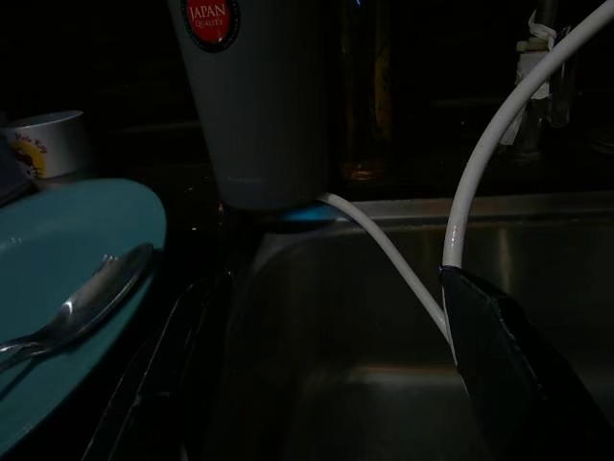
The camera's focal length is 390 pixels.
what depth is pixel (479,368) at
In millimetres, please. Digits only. 86
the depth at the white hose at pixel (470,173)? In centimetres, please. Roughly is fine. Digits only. 23
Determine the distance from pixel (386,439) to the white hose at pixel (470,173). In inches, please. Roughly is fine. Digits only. 11
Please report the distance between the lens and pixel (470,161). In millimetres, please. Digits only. 235
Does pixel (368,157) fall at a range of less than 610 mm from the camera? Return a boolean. True
